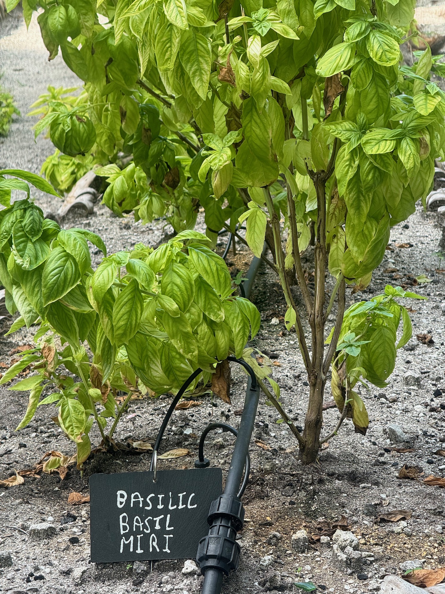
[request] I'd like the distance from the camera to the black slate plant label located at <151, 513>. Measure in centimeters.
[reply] 98.7 centimetres.
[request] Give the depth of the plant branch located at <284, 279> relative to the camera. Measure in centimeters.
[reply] Estimated at 107.6 centimetres.
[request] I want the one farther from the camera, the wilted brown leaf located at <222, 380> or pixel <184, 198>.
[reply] Pixel <184, 198> sits farther back.
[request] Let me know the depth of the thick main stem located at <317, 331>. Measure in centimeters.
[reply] Roughly 108.0 centimetres from the viewpoint.
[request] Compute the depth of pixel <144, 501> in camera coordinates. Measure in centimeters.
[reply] 98.8 centimetres, roughly.
